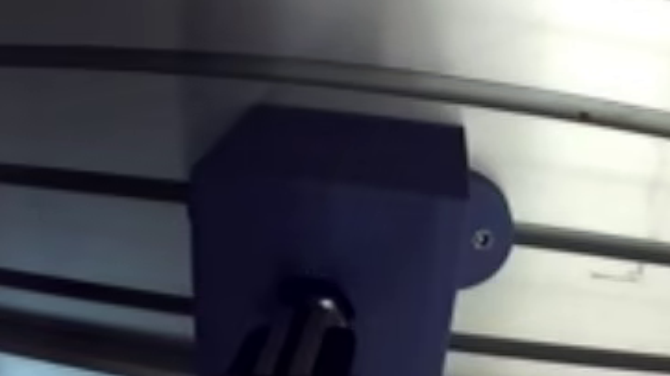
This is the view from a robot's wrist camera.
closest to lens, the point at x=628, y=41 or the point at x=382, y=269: The point at x=382, y=269.
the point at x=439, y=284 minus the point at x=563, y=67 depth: -4.4 centimeters.
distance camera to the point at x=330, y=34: 23.7 centimeters.
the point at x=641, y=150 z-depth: 23.4 centimeters.
